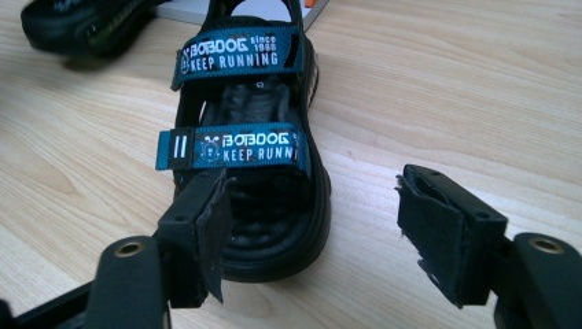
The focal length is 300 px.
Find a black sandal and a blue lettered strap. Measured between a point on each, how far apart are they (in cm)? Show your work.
Black sandal: at (245, 76), depth ≈ 13.1 cm
Blue lettered strap: at (234, 51), depth ≈ 12.6 cm
Difference across the image ≈ 1.0 cm
Depth difference = 13.1 - 12.6 = 0.5 cm
Straight-line distance = sqrt(difference across the image^2 + depth difference^2) = sqrt(1.0^2 + 0.5^2) = 1.1 cm
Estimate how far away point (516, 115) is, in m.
0.191
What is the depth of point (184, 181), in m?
0.141
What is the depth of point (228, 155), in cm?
12.8
